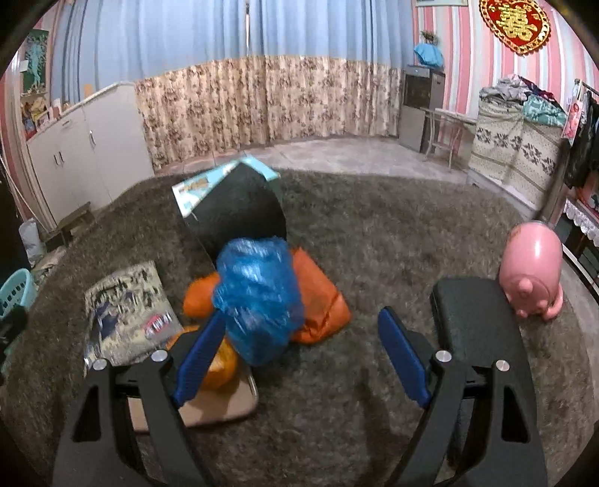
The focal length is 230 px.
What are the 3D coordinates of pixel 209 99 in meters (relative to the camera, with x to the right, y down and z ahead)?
(-0.803, -1.306, 1.637)

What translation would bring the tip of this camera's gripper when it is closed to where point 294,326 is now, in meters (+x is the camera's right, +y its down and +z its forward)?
(-0.004, 0.006, -0.012)

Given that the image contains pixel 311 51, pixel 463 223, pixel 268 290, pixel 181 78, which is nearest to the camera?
pixel 268 290

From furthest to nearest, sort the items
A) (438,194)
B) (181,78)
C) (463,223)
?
(181,78) > (438,194) > (463,223)

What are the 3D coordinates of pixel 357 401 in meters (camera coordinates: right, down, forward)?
(0.035, 0.094, 0.114)

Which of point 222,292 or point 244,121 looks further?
point 244,121

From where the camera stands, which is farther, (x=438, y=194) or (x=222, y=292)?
(x=438, y=194)

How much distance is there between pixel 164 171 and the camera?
180.2 cm

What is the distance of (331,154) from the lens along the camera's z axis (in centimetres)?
193.9

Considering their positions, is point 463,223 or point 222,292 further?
point 463,223

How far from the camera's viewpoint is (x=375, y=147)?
2.15 meters

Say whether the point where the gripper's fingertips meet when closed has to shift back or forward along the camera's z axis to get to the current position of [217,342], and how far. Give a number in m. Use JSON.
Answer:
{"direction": "back", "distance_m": 0.034}

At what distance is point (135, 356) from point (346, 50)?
266.3 cm

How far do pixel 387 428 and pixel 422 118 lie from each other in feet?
8.68

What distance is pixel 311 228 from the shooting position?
0.784ft

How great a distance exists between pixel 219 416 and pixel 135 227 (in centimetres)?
25.4

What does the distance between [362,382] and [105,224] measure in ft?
1.23

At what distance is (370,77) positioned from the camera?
1.93 m

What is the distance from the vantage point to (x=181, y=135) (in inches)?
68.49

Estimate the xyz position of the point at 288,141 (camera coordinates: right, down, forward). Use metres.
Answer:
(-0.117, -1.083, 2.206)

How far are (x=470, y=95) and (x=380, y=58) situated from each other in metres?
1.05

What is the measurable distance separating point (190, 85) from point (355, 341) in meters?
2.21

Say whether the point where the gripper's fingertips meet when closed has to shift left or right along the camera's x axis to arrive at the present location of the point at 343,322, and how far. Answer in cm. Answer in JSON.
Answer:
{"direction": "right", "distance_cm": 2.8}

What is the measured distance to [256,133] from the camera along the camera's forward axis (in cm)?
202.2

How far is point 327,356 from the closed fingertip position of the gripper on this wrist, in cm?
4.1

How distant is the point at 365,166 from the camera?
171.8 cm

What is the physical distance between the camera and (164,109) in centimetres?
151.9
